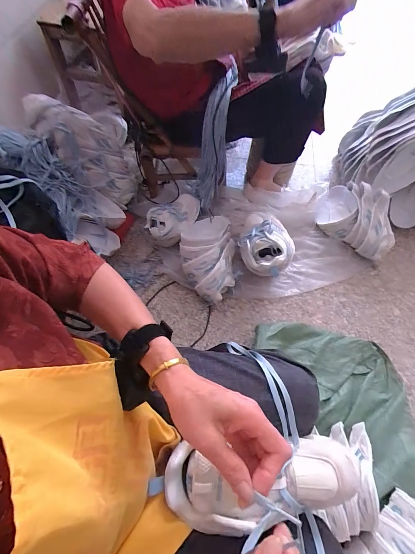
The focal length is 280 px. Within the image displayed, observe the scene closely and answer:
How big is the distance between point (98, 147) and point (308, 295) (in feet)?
2.80

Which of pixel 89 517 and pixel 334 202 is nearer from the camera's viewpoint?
pixel 89 517

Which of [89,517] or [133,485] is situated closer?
[89,517]

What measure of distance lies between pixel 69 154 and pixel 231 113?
0.53m

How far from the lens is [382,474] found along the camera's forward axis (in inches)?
27.83

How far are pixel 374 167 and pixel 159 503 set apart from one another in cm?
116.9

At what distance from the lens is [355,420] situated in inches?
30.64

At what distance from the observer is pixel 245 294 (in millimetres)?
962

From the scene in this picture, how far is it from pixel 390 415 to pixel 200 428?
0.79m

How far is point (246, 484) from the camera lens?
0.24 metres

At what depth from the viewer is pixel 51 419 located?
0.24m

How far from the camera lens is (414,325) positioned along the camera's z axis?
93.3 cm

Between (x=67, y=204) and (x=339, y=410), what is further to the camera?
(x=67, y=204)

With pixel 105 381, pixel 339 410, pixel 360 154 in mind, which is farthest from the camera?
pixel 360 154

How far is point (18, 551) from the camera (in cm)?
15.3

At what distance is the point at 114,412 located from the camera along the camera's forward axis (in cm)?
29.4

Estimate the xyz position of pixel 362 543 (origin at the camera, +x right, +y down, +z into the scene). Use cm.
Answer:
(33.6, 57.6, 59.8)

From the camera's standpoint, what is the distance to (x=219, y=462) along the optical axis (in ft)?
0.81

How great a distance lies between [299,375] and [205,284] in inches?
18.76

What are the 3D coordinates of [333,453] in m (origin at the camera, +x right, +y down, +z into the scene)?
(0.164, 0.230, 0.360)

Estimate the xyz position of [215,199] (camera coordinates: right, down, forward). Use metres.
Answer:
(0.030, -0.299, 1.067)

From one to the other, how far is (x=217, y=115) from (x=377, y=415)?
102.8 cm

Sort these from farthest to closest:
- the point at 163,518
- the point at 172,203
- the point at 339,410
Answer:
the point at 172,203 > the point at 339,410 > the point at 163,518
